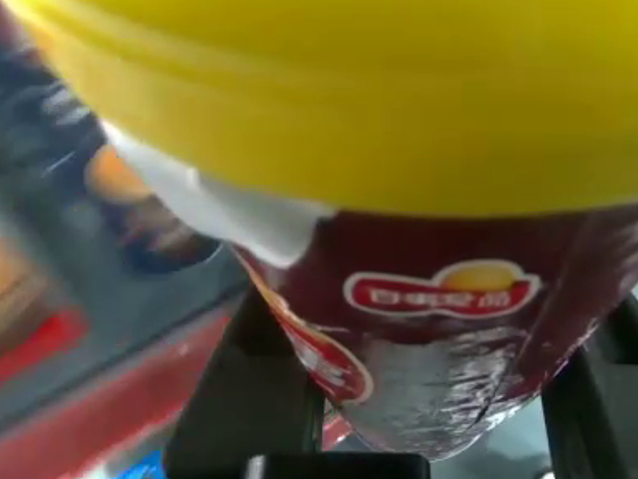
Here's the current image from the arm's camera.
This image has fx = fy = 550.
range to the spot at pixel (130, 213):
22.6 centimetres
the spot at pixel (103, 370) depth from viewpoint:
26.1 centimetres
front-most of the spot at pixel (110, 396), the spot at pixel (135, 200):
The spot at pixel (135, 200)
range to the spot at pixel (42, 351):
25.6 centimetres
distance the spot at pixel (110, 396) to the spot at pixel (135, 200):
9.9 centimetres
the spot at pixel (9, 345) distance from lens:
23.8 centimetres
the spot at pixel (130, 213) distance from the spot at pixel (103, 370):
8.1 centimetres
